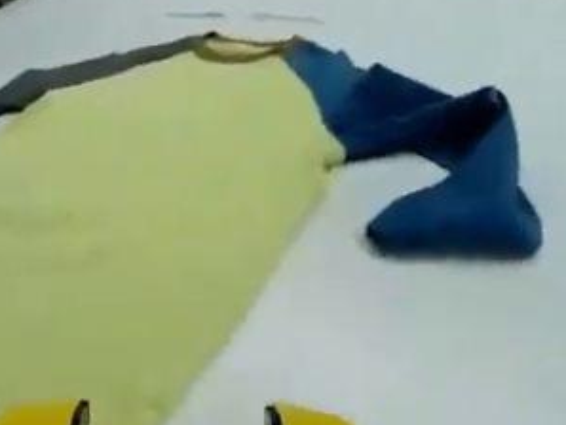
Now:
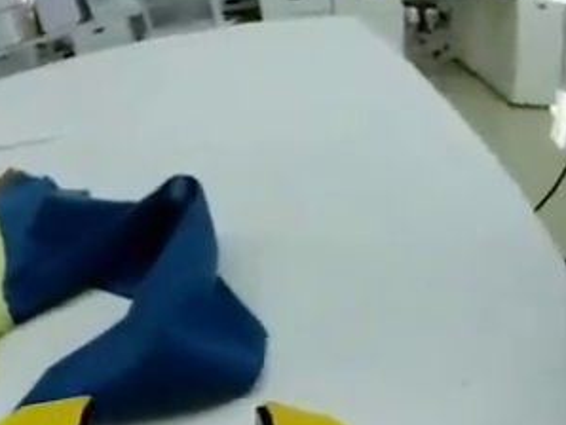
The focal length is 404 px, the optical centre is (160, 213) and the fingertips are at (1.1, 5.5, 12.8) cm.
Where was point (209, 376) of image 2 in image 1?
[512, 238]
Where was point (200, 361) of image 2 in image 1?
[510, 223]
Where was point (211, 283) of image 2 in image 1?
[515, 175]
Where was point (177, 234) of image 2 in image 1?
[494, 130]
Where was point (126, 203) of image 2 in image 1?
[443, 94]
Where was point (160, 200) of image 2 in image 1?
[479, 100]
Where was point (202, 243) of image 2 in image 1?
[511, 143]
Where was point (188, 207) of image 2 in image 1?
[503, 113]
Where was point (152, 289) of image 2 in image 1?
[471, 166]
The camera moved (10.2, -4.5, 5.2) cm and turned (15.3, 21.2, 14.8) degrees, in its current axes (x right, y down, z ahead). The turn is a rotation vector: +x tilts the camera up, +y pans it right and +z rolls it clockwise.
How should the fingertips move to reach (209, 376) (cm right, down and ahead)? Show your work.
Match in image 1: (512, 238)
Lens distortion: too large to triangulate
Estimated depth ≈ 15.3 cm
Right of the camera ≈ 2.0 cm
Down from the camera ≈ 6.6 cm
From the fingertips = (right, down, depth) − fingertips = (2.0, 6.6, 15.3) − (1.1, 5.5, 12.8) = (0.9, 1.1, 2.5) cm
If I closed now, would that point be between the fingertips? no
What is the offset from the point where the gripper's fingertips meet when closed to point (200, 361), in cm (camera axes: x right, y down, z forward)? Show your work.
Match in image 1: (510, 223)
Lens distortion: too large to triangulate
Estimated depth ≈ 15.4 cm
Right of the camera ≈ 1.6 cm
Down from the camera ≈ 5.9 cm
From the fingertips = (right, down, depth) − fingertips = (1.6, 5.9, 15.4) − (1.1, 5.5, 12.8) = (0.5, 0.4, 2.6) cm
If I closed now, would that point be between the fingertips? no
